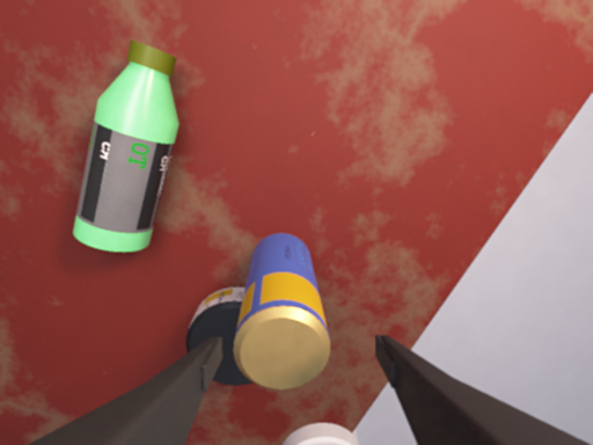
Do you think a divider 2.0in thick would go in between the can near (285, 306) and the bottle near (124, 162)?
yes
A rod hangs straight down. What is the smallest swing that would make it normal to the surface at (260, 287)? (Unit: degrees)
90 degrees
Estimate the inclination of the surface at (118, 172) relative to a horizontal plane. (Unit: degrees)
9 degrees
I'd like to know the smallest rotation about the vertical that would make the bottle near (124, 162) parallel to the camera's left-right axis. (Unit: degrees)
71 degrees
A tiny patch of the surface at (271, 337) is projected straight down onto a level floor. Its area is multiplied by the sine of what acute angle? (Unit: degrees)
90 degrees
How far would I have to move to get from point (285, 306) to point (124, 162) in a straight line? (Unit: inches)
5.8in
